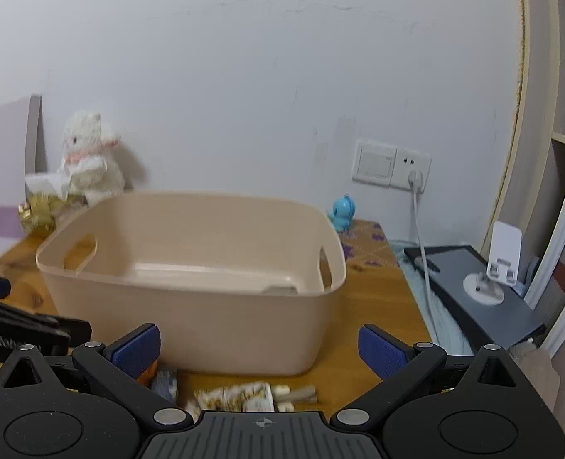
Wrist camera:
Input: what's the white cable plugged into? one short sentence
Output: It's plugged into the socket on the wall.
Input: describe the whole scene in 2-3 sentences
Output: A big empty beige plastic bin sits on a wooden table against a plain pale wall, with a white plush toy and a small blue figurine behind it. To the right there's a dark flat item, a white stand and a wall socket with a white cable plugged in. Black gripper parts with blue pads fill the bottom of the frame, with some small odds and ends on the table between them.
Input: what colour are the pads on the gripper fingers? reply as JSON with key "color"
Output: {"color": "blue"}
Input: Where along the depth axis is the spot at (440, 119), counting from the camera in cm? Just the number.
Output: 59
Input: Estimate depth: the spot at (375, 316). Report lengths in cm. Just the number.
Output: 39
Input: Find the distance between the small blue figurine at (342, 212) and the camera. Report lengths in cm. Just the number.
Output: 61
